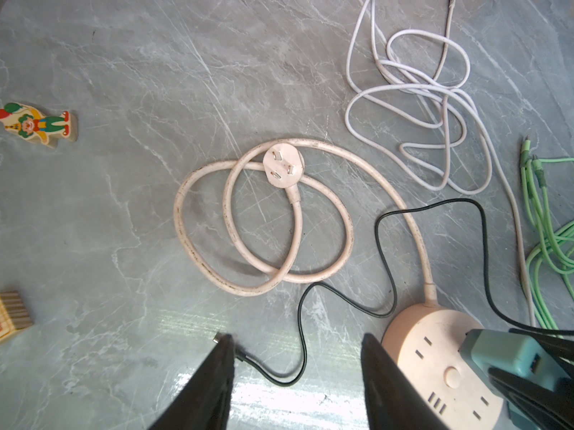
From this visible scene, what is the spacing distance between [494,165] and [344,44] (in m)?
0.215

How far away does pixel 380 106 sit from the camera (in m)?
0.259

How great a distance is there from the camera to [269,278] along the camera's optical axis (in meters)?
0.219

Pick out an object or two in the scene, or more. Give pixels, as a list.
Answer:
- white cable (410,93)

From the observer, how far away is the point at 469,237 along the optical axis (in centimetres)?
24.8

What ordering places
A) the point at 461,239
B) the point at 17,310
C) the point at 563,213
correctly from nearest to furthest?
1. the point at 17,310
2. the point at 461,239
3. the point at 563,213

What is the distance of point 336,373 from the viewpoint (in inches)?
8.40

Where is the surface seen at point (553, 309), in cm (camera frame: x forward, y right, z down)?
(24.8, 28.6, 9.4)

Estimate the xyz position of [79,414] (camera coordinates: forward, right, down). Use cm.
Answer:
(19.0, -15.4, 14.0)

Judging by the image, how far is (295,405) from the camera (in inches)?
8.13

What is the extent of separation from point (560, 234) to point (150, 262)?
16.85 inches

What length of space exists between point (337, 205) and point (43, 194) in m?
0.249

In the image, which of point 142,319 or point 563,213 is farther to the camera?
point 563,213

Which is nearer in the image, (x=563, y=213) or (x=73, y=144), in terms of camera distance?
(x=73, y=144)

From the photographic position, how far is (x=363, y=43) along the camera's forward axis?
26.9cm

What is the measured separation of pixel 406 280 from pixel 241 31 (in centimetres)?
29.2

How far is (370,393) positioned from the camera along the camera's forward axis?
0.277 feet

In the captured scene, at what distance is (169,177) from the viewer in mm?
222
